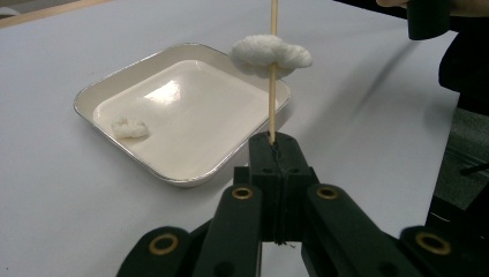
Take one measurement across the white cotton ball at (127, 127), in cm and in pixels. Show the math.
Physical span ~ 2.5 cm
Opposite edges: (112, 127), (145, 127)
Span in the image = 145 - 112 = 33 px
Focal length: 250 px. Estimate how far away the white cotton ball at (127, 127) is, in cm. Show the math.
Distance from the camera = focal length * physical span / span in the image = 250 * 2.5 / 33 = 18.9 cm
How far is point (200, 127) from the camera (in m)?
0.219
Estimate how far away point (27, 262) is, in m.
0.141
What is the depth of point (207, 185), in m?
0.182
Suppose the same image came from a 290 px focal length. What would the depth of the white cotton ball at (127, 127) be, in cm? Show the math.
Distance from the camera = focal length * physical span / span in the image = 290 * 2.5 / 33 = 22.0 cm
